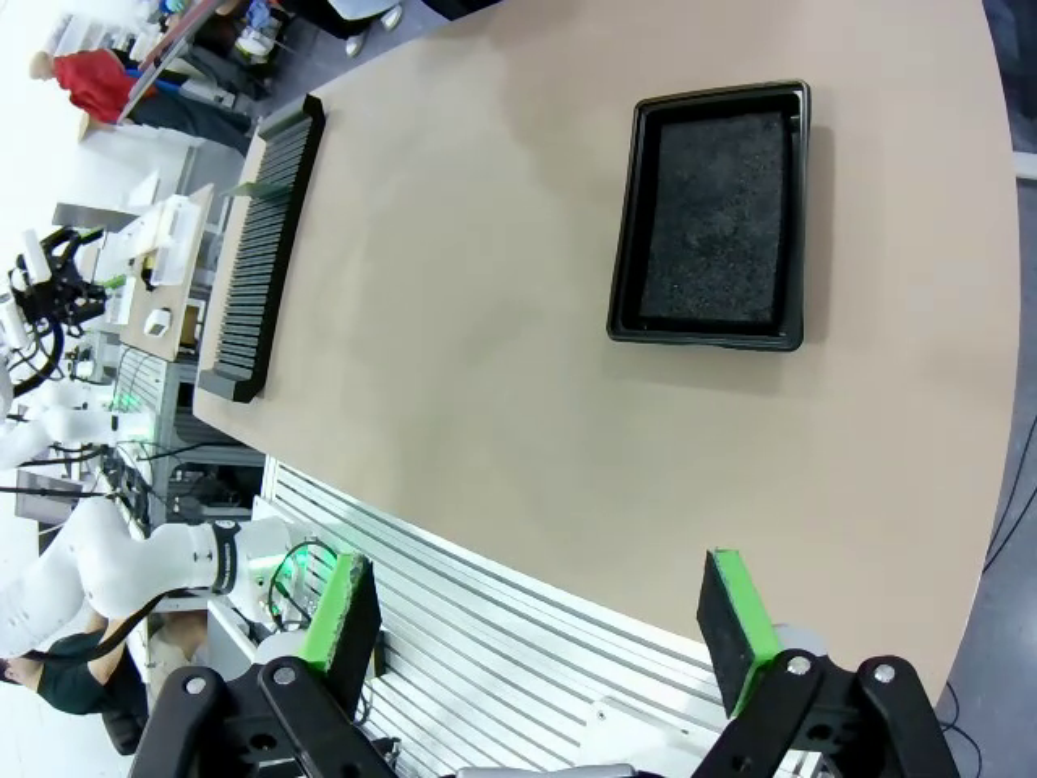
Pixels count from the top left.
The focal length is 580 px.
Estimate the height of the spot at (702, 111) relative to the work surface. 0.8 inches
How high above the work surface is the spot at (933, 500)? 0.0 inches
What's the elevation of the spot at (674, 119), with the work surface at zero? 0.7 inches
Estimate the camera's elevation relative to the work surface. 14.6 inches
